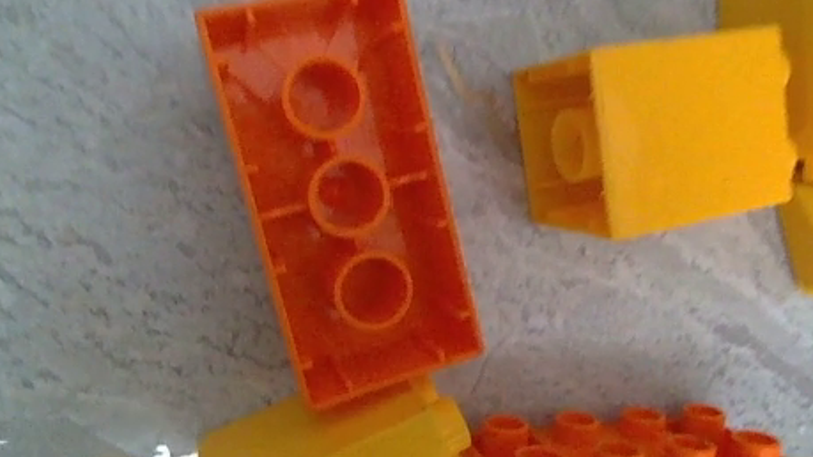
The actual length of the yellow brick seen at (650, 139) is close to 48 mm.
The direct distance between the yellow brick seen at (650, 139) and the orange plate seen at (316, 73) works out to 56 mm.
The orange plate seen at (316, 73) has a depth from the camera of 111 mm.
